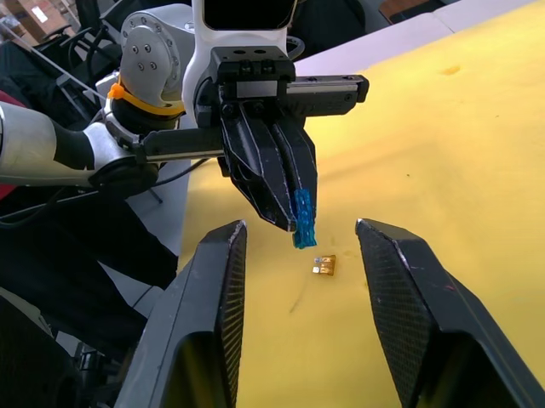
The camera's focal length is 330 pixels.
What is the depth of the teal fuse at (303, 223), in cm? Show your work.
Physical size ≈ 2.0 cm
Edge pixels: (301, 188), (305, 247)
Size in the image = √((305 - 301)² + (247 - 188)²) = 59 px
Distance from the camera = focal length · physical size / size in the image = 330 · 2.0 / 59 = 11.2 cm
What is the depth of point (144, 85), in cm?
24.7
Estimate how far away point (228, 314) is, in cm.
6.5
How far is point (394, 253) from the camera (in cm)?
7.4
